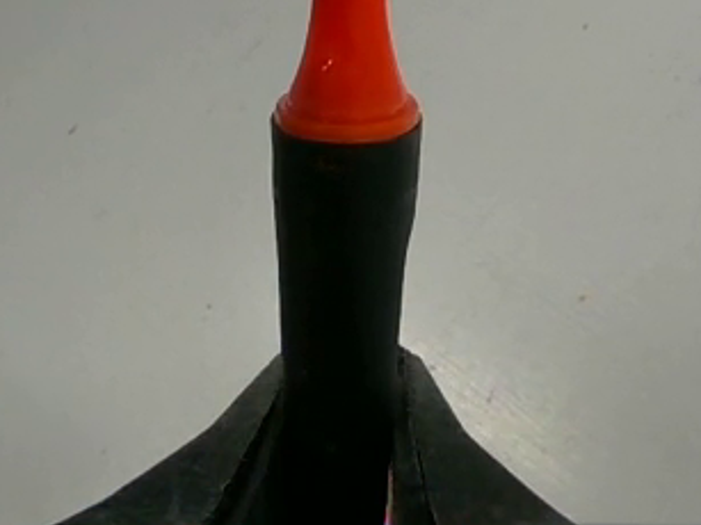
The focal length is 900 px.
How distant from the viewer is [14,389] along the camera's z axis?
1.893 ft

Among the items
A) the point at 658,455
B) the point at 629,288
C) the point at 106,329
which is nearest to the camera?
the point at 658,455

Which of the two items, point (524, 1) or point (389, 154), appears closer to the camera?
point (389, 154)

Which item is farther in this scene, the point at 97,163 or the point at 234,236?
the point at 97,163

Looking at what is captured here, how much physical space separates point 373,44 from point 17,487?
1.722 feet

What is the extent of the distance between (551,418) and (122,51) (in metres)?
0.415

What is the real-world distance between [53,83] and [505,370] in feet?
1.342

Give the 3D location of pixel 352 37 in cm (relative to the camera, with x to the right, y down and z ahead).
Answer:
(0.0, -2.3, 9.2)

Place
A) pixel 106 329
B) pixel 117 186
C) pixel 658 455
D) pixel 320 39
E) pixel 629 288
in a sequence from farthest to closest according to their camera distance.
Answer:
pixel 117 186 → pixel 106 329 → pixel 629 288 → pixel 658 455 → pixel 320 39

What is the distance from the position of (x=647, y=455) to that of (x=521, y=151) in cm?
19.2

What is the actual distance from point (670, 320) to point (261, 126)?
0.954 ft

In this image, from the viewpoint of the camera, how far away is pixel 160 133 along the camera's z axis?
626 mm

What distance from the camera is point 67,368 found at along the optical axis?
57.2cm

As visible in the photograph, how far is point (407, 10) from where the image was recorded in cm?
60.5

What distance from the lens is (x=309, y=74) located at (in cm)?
9.4

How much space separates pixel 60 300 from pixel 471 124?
0.952 ft

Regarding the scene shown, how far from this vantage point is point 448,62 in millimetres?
578

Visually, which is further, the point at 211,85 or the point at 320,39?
the point at 211,85

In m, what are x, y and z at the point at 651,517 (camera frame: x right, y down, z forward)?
(0.149, 0.125, 0.436)

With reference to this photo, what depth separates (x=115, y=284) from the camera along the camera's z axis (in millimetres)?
586

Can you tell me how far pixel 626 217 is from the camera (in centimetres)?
50.1

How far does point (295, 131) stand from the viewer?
9.5 cm

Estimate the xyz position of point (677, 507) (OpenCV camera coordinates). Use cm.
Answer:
(16.0, 12.0, 43.4)
